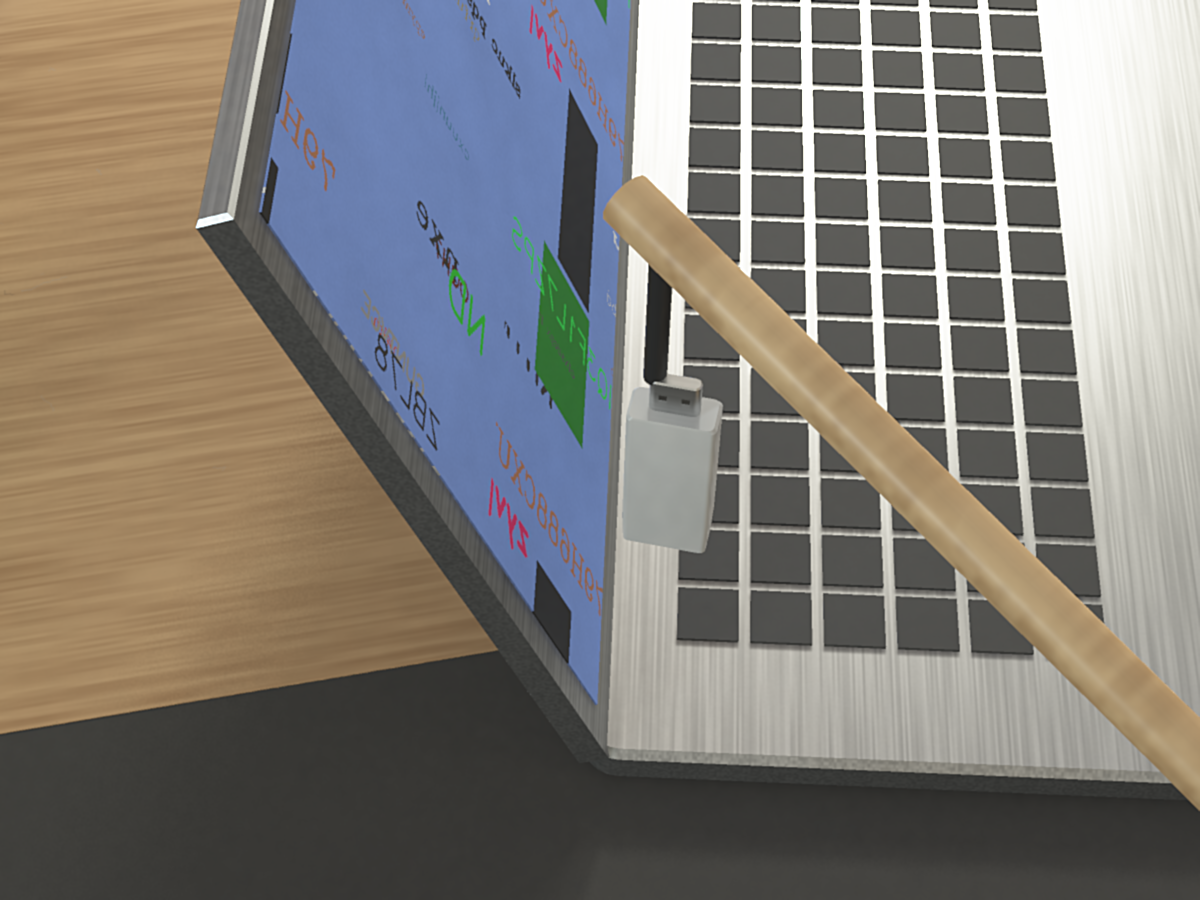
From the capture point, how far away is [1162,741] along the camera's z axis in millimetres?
316

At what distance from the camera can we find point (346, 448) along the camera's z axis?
671 mm

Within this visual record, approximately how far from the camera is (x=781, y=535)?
639 mm

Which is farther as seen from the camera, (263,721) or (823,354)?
(263,721)

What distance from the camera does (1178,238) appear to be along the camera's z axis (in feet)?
2.33

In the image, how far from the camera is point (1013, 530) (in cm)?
64.1

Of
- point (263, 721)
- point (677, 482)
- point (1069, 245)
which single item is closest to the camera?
point (677, 482)

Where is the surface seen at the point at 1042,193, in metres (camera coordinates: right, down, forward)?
(0.133, -0.077, 0.719)

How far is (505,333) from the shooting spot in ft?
1.91

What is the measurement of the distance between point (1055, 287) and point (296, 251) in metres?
0.29

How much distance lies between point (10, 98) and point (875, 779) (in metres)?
0.35

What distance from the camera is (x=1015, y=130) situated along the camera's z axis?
0.73 m

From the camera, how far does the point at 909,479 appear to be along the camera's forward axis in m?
0.33

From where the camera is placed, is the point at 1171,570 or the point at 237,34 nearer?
the point at 237,34

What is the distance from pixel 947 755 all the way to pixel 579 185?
188mm

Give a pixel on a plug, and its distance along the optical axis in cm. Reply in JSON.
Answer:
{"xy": [670, 464], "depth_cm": 38.2}

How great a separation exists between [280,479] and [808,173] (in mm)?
187

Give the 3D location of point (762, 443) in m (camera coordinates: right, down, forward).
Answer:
(0.045, -0.002, 0.658)
